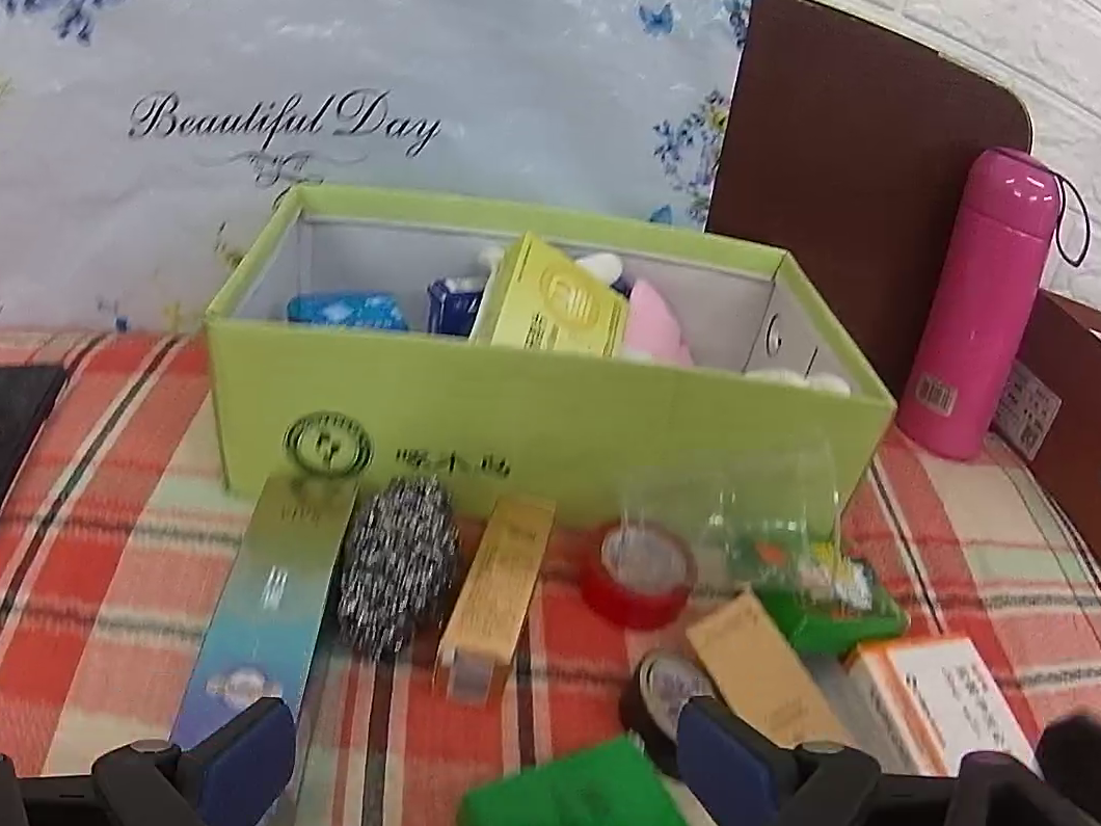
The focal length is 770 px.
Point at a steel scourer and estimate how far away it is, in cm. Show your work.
Pixel: (396, 575)
Edges: (342, 554), (455, 582)
Size in the image = √((455 - 342)² + (582 - 554)²) = 116 px
Physical size ≈ 4.1 cm
Depth = focal length × physical size / size in the image = 770 × 4.1 / 116 = 27.2 cm
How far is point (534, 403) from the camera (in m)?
0.287
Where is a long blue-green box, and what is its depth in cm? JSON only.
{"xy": [273, 606], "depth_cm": 25.5}
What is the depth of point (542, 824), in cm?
21.1
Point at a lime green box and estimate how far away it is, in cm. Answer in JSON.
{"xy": [546, 431], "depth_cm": 29.6}
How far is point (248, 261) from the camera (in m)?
0.304
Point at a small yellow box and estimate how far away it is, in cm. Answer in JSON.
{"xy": [495, 595], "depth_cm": 26.3}
